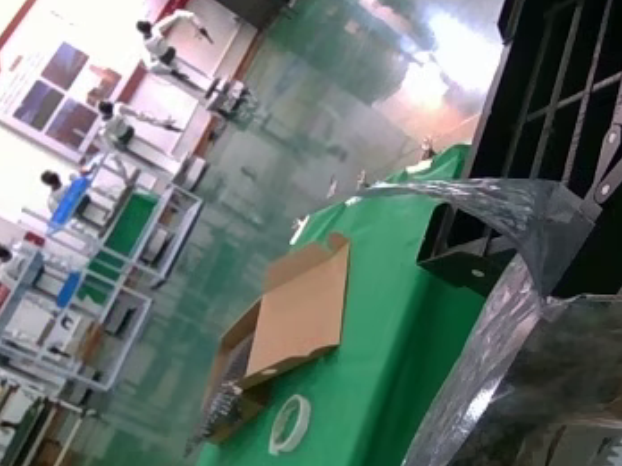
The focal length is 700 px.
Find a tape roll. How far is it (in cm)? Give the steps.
Location: (283, 440)
Edge pixels: (275, 454), (303, 399)
Apparent span = √((303 − 275)² + (454 − 399)²) = 62 px
Physical span ≈ 9.4 cm
Depth = focal length × physical span ÷ apparent span = 700 × 9.4 ÷ 62 = 106.1 cm
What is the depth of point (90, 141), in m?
7.145
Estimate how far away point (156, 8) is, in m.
7.751
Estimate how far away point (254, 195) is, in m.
5.588
